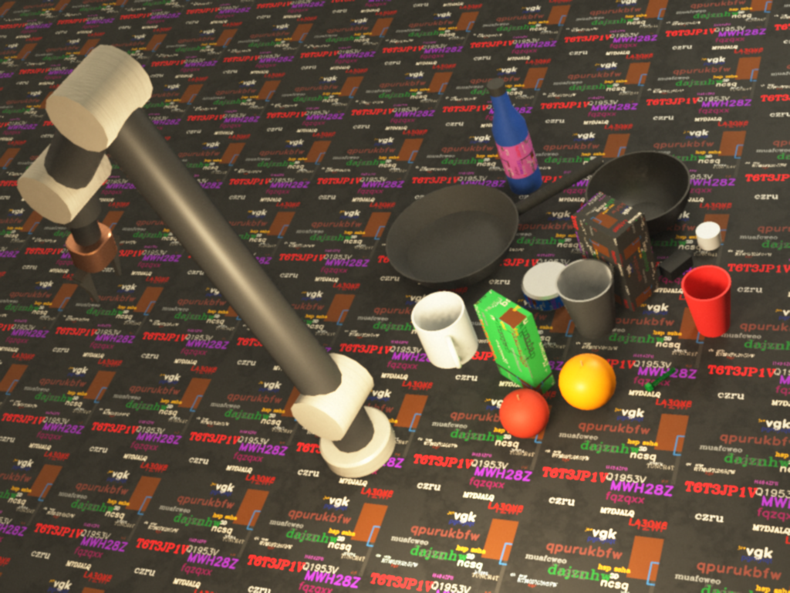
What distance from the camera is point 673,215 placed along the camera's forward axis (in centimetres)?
192.8

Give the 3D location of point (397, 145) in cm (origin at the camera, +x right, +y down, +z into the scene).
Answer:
(0.5, -29.8, 237.1)

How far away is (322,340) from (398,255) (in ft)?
0.671

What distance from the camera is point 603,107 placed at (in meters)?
2.257

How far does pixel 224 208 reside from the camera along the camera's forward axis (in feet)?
7.891

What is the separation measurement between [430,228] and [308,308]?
0.868 ft

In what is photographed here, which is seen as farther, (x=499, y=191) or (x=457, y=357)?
(x=499, y=191)

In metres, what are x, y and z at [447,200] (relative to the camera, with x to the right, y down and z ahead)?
(0.096, -0.174, 2.173)

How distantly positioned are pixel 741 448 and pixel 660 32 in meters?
1.009

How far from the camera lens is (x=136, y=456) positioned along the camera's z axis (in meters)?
2.013

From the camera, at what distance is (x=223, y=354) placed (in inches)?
83.38

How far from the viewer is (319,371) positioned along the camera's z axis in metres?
1.718

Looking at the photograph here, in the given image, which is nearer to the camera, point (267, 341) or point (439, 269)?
point (267, 341)

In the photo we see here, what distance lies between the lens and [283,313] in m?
1.660

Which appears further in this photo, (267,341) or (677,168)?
(677,168)

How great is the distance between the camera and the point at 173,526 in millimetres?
1885

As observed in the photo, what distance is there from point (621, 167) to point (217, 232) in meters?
0.796
